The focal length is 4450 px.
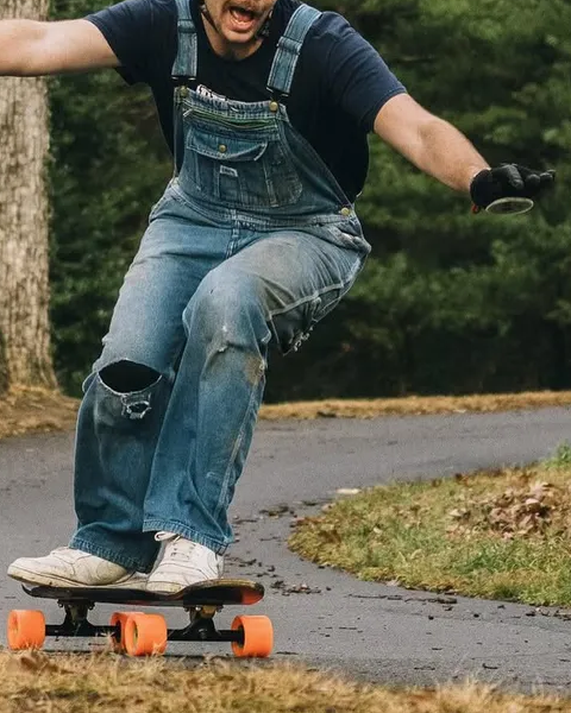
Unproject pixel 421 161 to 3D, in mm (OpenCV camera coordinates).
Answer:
(354, -509, 11587)

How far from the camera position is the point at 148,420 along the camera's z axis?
41.0 ft

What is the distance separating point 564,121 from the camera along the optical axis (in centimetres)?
5434

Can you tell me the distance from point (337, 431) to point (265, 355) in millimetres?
20849

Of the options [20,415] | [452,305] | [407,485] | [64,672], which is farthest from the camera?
[452,305]

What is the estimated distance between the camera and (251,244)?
1250cm

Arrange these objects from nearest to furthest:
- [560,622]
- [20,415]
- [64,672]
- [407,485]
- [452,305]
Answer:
[64,672] < [560,622] < [407,485] < [20,415] < [452,305]

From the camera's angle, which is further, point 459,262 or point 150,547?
point 459,262

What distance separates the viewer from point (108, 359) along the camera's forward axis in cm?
1222

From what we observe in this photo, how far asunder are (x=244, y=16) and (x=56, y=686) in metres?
2.60

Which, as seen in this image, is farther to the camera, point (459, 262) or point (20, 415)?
point (459, 262)

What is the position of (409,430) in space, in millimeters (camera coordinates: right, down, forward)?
(920, 550, 33016)

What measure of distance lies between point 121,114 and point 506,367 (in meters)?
13.1

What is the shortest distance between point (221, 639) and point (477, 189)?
190 centimetres

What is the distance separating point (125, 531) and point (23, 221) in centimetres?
2192

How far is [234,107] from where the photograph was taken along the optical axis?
12.4m

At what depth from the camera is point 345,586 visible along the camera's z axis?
18.5 metres

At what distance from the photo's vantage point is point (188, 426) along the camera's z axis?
12.2 m

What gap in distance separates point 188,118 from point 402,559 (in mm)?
7299

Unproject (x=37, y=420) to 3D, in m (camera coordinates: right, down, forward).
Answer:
(-1.75, 0.45, 31.51)

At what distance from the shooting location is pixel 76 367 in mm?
50230

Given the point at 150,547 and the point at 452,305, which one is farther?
the point at 452,305

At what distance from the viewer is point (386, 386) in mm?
65072
